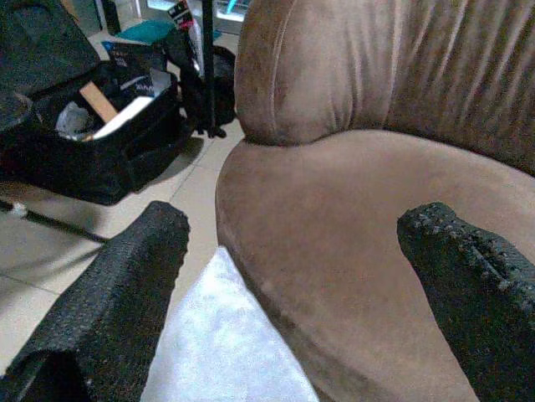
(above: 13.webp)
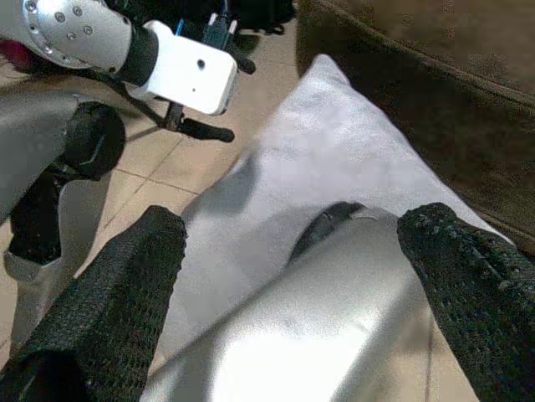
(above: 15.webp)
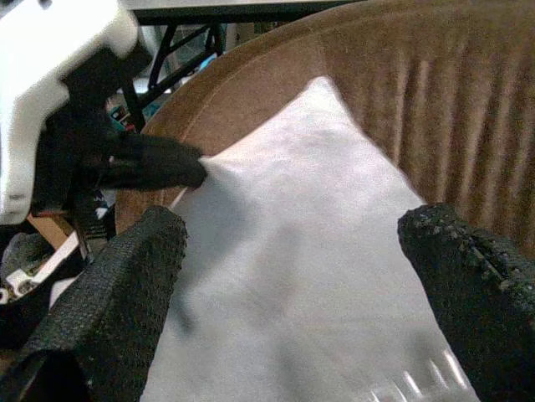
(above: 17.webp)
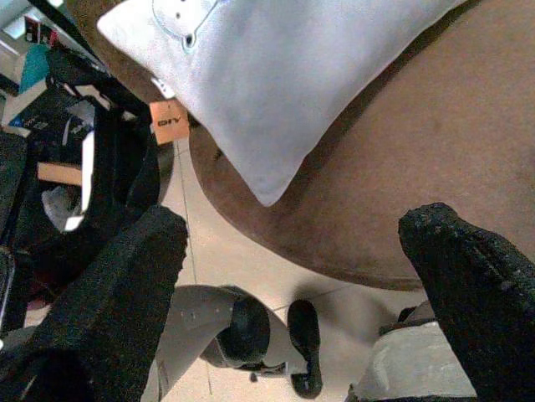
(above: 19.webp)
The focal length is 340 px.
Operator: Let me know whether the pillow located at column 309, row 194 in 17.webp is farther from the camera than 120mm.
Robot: yep
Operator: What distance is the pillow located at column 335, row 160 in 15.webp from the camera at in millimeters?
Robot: approximately 290mm
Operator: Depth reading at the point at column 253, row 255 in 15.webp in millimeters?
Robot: approximately 332mm
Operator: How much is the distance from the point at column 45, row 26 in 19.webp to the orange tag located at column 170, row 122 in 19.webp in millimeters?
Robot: approximately 876mm
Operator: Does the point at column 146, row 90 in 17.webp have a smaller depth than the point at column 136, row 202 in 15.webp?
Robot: nope
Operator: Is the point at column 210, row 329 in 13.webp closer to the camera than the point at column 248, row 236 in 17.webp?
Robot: nope
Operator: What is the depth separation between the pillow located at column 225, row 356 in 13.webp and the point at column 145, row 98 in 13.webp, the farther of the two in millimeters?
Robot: approximately 713mm
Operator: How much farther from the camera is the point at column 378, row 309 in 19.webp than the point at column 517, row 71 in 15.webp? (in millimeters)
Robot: 418mm
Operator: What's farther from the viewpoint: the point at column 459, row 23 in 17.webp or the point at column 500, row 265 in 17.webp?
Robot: the point at column 459, row 23 in 17.webp
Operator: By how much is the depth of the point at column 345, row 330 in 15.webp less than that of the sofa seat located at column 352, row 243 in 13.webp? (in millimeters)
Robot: 330mm
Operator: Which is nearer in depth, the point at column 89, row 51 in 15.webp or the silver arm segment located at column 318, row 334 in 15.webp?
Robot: the silver arm segment located at column 318, row 334 in 15.webp
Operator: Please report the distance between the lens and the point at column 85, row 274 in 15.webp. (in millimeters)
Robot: approximately 66mm
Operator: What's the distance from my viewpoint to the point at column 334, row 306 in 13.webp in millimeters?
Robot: approximately 415mm
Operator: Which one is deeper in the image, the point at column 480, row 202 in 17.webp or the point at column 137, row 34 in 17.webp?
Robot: the point at column 480, row 202 in 17.webp
